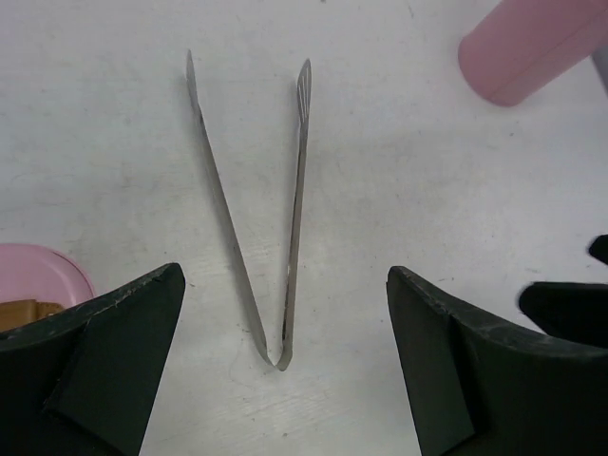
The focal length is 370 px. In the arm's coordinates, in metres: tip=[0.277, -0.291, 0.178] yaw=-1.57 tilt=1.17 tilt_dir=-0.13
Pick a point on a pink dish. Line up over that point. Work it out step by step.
Pink dish: at (36, 273)
Where the gripper would land: (229, 304)
Gap right in the image ~ -0.136 m
Gap up in the image ~ 0.016 m
Image right, in the arm's axes = (cos(yaw), sin(yaw)) = (cos(-1.57), sin(-1.57)) = (0.001, -1.000)
Image up, in the arm's axes = (-sin(yaw), cos(yaw)) = (1.000, 0.001)
Move = gap right * image right + gap up * image up = -0.136 * (0.001, -1.000) + 0.016 * (1.000, 0.001) = (0.016, 0.136) m
New position = tip + move = (0.277, -0.291) + (0.016, 0.136) = (0.293, -0.155) m
Length of the move = sqrt(0.016**2 + 0.136**2) = 0.137 m
Already lined up (within 0.02 m)? 0.137 >= 0.02, so no
